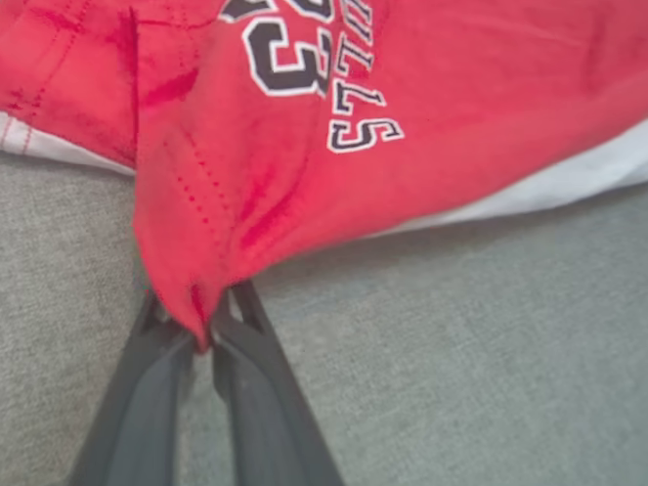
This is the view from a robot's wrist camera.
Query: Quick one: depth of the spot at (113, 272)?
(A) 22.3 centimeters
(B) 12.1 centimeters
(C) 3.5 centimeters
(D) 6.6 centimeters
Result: B
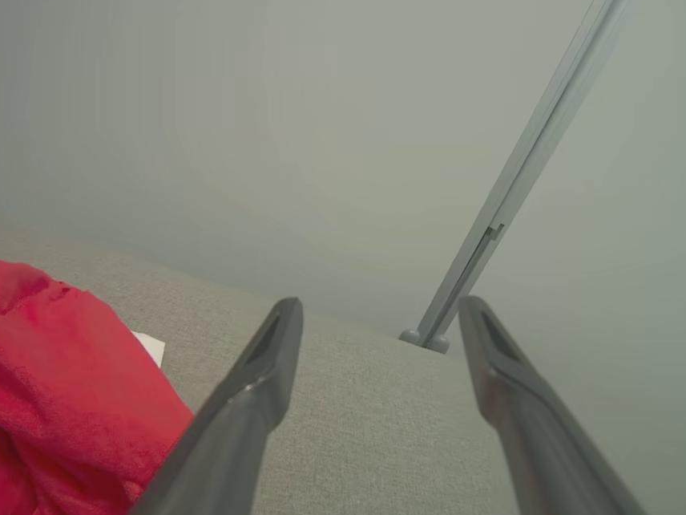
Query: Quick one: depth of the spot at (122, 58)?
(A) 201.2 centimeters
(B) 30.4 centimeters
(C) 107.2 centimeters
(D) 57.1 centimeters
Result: D
